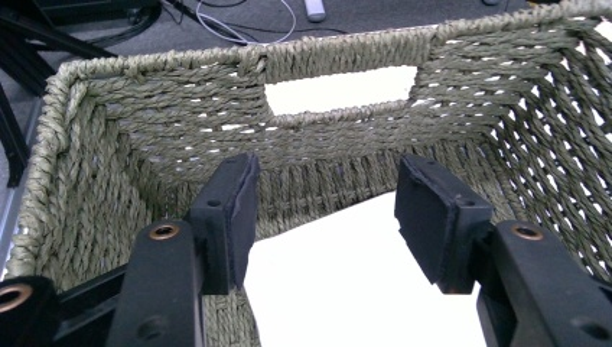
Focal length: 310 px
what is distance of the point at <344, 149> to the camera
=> 225 millimeters
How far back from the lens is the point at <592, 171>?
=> 167 millimeters
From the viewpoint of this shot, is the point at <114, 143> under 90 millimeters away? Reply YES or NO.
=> NO
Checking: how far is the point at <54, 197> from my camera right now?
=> 112 millimeters
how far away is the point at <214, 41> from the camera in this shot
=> 1208 millimeters
